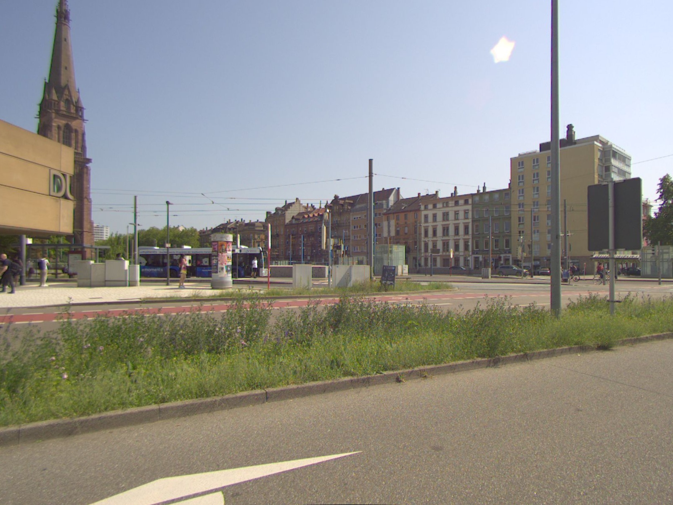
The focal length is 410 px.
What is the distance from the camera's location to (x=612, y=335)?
693 centimetres

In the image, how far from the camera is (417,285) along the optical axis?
20573 millimetres

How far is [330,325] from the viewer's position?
6804 millimetres

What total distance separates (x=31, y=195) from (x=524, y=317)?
935 inches

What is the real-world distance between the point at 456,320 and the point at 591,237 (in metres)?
5.84

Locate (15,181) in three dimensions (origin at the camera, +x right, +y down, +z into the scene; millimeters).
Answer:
(-15285, -3237, 20402)

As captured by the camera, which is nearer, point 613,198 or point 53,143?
point 613,198

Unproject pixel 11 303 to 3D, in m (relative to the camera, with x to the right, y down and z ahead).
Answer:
(-11.20, 1.68, 14.72)

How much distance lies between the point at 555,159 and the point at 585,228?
8.84 feet

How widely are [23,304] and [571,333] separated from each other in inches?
648

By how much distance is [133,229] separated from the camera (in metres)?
36.9

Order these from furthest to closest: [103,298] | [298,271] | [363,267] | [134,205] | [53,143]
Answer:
[134,205]
[53,143]
[363,267]
[298,271]
[103,298]

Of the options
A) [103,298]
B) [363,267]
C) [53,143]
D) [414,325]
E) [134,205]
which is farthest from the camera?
[134,205]

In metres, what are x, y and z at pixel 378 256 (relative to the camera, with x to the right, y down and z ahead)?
(6.07, 0.57, 59.54)

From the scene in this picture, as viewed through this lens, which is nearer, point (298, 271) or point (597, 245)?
point (597, 245)

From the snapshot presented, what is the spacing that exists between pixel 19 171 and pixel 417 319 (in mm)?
22111

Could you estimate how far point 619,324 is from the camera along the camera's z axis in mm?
7364

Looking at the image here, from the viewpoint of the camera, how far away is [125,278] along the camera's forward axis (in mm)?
23617

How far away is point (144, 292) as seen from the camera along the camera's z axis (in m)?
18.7

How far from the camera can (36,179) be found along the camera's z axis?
71.4ft

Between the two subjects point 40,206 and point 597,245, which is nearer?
point 597,245

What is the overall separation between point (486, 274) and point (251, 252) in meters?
27.5

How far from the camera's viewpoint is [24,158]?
21.0m
